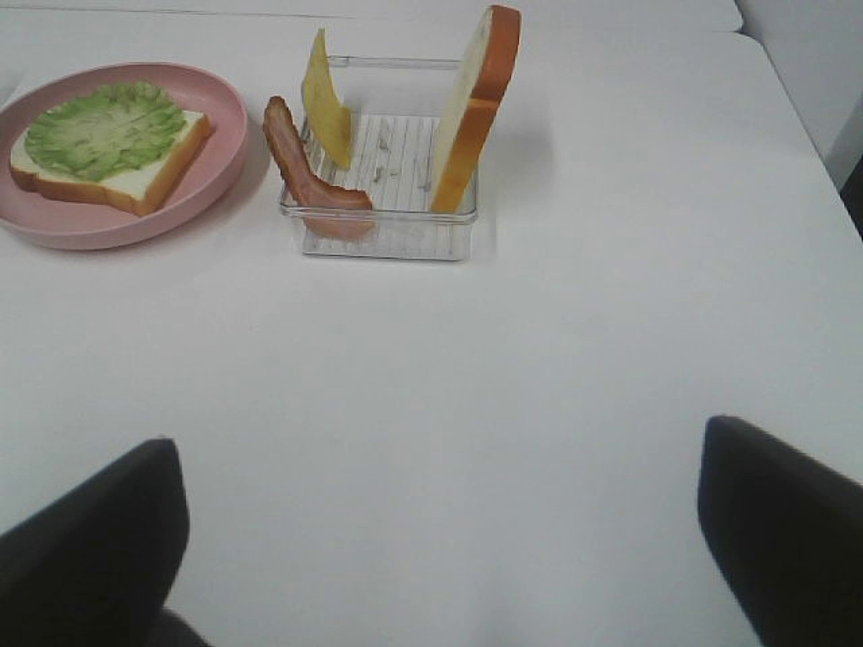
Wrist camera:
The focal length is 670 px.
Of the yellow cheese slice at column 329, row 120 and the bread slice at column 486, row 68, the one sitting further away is the yellow cheese slice.
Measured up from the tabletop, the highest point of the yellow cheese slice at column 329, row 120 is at 6.5 cm.
